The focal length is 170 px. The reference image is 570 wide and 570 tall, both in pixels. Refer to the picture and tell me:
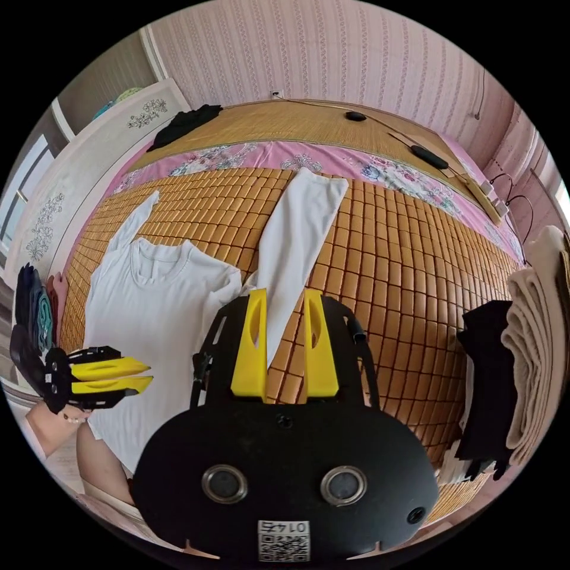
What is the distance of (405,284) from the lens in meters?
0.229

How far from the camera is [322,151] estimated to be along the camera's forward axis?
1.198 feet

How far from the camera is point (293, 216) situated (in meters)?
0.280

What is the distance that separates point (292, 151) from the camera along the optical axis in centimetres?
37.4

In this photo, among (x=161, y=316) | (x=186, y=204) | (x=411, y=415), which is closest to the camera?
(x=411, y=415)

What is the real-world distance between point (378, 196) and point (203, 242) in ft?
1.217

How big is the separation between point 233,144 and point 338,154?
363 millimetres

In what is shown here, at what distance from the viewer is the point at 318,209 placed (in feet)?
0.936

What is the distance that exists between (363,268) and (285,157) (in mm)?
362

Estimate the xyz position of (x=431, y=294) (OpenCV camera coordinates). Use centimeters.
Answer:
(24.4, 0.5, 21.8)

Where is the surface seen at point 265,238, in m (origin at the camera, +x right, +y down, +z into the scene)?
(-0.035, -0.085, 0.266)

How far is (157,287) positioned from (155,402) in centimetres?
21.4

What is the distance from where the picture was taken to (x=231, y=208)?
310 mm

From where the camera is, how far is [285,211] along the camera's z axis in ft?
0.950

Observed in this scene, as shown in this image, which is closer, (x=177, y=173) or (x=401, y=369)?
(x=401, y=369)

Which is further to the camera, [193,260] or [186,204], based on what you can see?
[186,204]

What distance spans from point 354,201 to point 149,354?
1.588 ft

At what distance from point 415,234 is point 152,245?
562mm

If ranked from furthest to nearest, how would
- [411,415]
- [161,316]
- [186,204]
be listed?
[186,204] > [161,316] > [411,415]

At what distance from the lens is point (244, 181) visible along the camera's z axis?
13.32 inches

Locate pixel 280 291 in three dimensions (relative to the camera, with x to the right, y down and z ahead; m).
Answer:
(-0.009, 0.001, 0.239)

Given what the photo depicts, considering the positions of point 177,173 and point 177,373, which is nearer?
point 177,373

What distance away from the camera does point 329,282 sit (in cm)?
24.1
